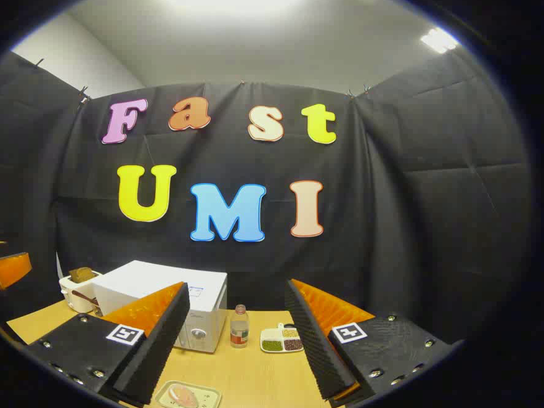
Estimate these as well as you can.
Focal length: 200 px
The surface at (158, 271) is how far from the surface at (290, 59)? No need to be exact. 2.32 m.
What's the z-distance of the surface at (281, 320) from the camera? No need to be exact. 0.68 m.
Would you say the surface at (104, 148) sits under 0.3 m away from the camera? No.
What's nearer the camera in this picture, the surface at (290, 59) or the surface at (259, 117)? The surface at (259, 117).
Does the camera see the surface at (158, 271) at a greater distance than the surface at (178, 201)? No.
What distance is the surface at (368, 211) from the camera at? No need to be exact. 0.91 m.
So how far is the surface at (281, 320) from the surface at (104, 148)? No need to be exact. 1.32 m.
